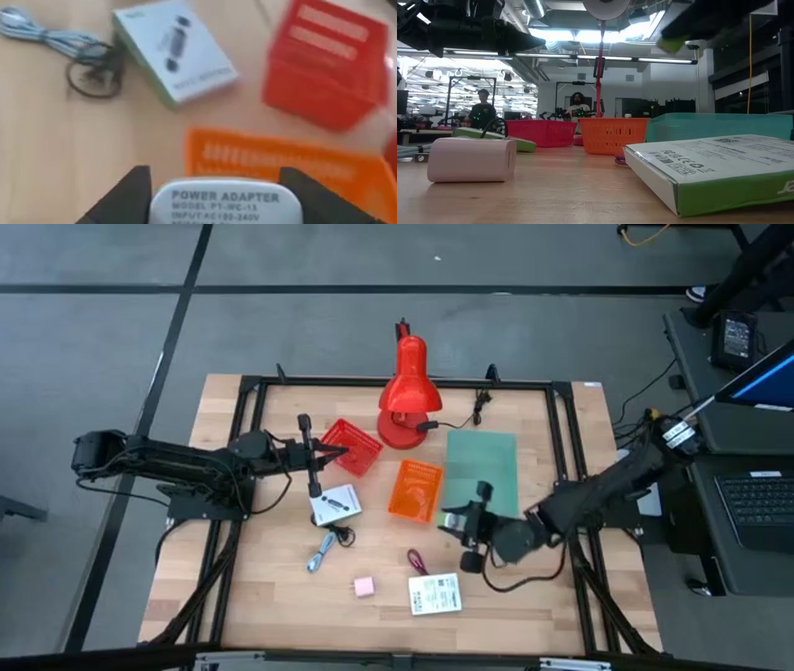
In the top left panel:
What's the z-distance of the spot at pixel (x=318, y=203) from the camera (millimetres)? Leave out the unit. 84
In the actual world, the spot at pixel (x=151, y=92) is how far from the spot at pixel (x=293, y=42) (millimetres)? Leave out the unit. 200
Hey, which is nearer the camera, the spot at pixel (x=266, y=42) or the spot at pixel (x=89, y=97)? spot at pixel (x=89, y=97)
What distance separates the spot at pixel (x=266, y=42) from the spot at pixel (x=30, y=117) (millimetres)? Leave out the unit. 287
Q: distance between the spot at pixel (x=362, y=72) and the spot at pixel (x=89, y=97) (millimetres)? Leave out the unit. 297
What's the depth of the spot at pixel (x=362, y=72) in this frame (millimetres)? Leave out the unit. 457
